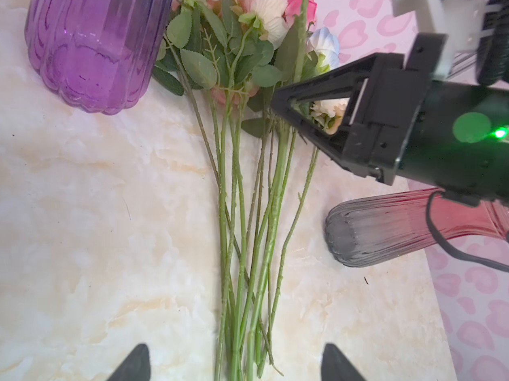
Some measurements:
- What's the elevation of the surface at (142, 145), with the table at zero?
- 0.0cm
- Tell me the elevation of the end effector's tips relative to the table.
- 18.0cm
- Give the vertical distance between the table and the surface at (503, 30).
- 26.6cm
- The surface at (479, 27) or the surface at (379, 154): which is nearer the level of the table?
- the surface at (379, 154)
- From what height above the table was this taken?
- 26.6cm
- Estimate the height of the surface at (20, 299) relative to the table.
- 0.0cm
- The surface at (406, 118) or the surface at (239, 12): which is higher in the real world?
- the surface at (406, 118)
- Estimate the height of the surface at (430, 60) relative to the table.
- 24.2cm
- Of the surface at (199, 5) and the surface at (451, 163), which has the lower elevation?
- the surface at (199, 5)
